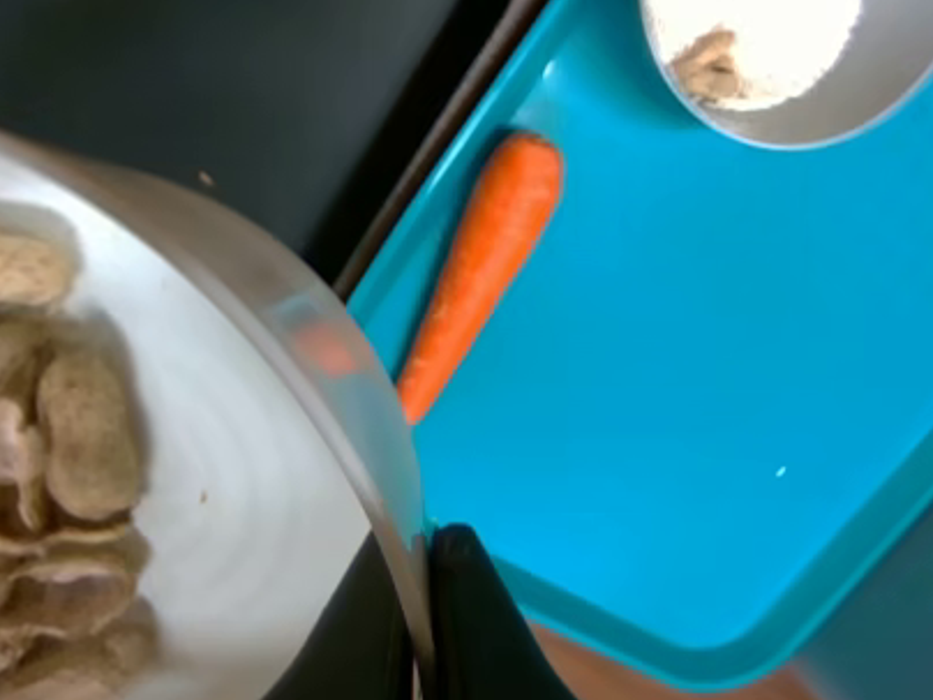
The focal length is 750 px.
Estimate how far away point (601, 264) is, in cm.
32.1
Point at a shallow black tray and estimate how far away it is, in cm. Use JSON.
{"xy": [218, 28], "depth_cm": 27.0}
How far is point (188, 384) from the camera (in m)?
0.123
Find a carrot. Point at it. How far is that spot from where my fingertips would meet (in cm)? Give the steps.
Where the fingertips would meet: pixel (415, 554), depth ≈ 9.5 cm
Carrot: pixel (516, 195), depth ≈ 28.1 cm
Ahead = object depth - fingertip depth = 28.1 - 9.5 = 18.6 cm
Right of the fingertips ≈ 3.6 cm
Down from the fingertips ≈ -6.9 cm
Straight-line distance = √(ahead² + right² + down²) = √(18.6² + 3.6² + (-6.9)²) = 20.2 cm
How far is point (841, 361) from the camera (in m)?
0.352
